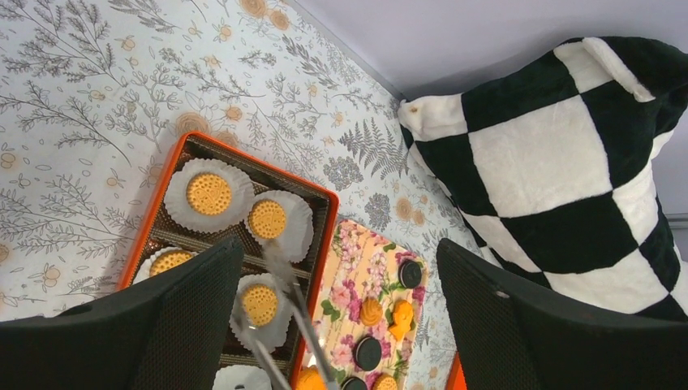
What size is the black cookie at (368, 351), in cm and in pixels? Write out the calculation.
True span ≈ 4.8 cm
Edge pixels: (368, 336), (368, 370)
Apparent span = 370 - 336 = 34 px
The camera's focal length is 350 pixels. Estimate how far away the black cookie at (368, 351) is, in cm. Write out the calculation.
Distance from the camera = focal length * true span / apparent span = 350 * 4.8 / 34 = 49.4 cm
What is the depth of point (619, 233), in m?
0.524
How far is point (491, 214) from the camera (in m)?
0.571
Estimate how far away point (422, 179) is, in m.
0.646
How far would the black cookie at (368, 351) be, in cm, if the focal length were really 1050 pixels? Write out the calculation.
Distance from the camera = focal length * true span / apparent span = 1050 * 4.8 / 34 = 148.2 cm
